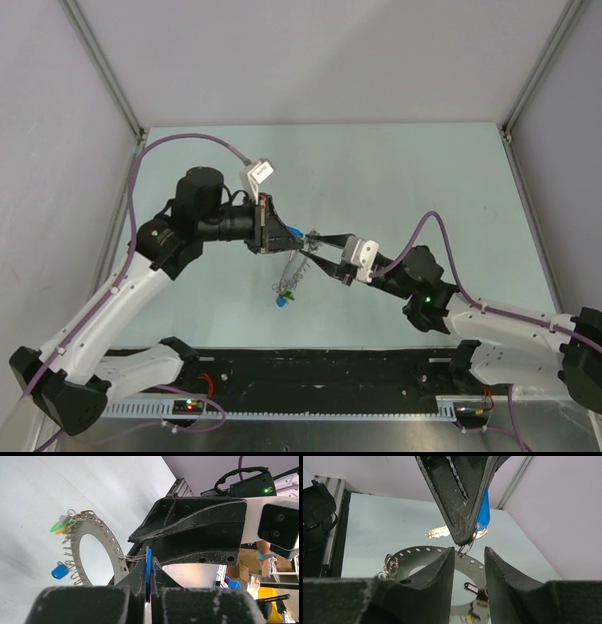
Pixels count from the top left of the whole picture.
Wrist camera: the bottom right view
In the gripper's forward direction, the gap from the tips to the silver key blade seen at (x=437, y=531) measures 1.2 cm.
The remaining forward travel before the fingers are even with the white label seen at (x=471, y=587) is 9.0 cm.
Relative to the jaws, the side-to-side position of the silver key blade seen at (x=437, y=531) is 2.8 cm to the left.
